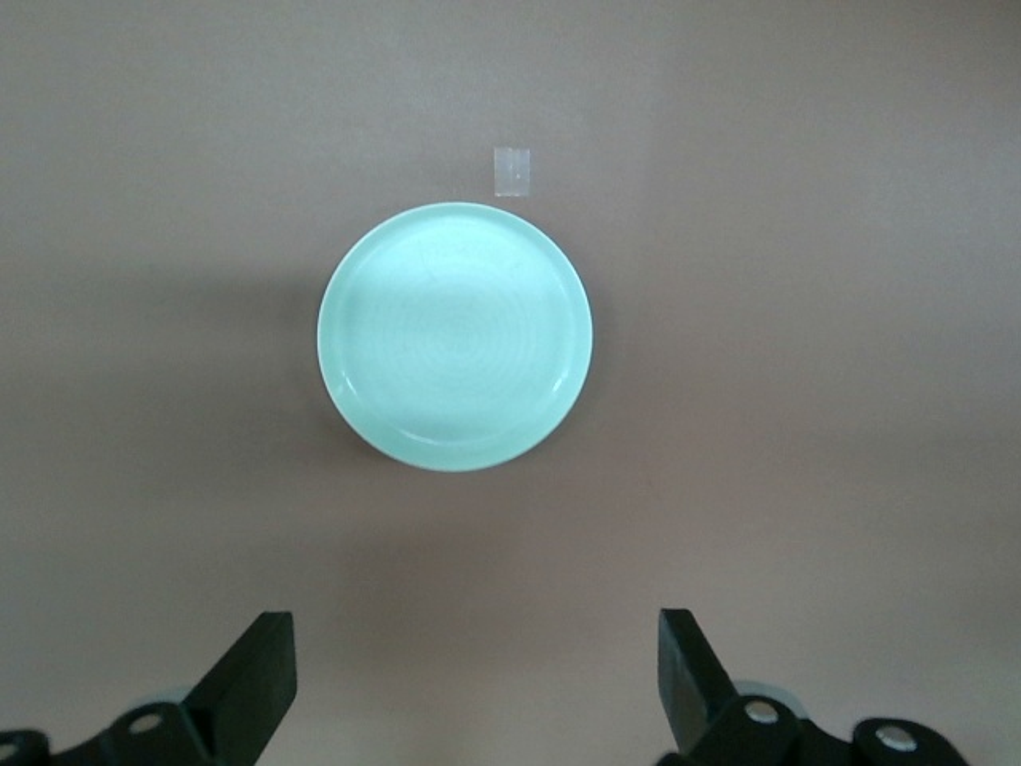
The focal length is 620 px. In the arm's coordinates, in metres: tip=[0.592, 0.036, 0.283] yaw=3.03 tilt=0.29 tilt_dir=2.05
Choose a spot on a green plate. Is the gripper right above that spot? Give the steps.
Green plate: pixel (455, 318)
Going straight down, the gripper lands at: (432, 349)
Offset right in the picture ≈ 0.017 m
Offset up in the picture ≈ 0.021 m
Picture right, in the arm's axes = (cos(yaw), sin(yaw)) = (cos(3.03), sin(3.03)) = (-0.994, 0.111)
Picture up, in the arm's axes = (-sin(yaw), cos(yaw)) = (-0.111, -0.994)
Move = offset right * picture right + offset up * picture up = 0.017 * (-0.994, 0.111) + 0.021 * (-0.111, -0.994) = (-0.019, -0.019) m
Goal = tip + move = (0.592, 0.036) + (-0.019, -0.019) = (0.573, 0.017) m
Length of the move = sqrt((-0.019)^2 + (-0.019)^2) = 0.027 m
Lined up (within 0.02 m)? 0.027 >= 0.02, so no
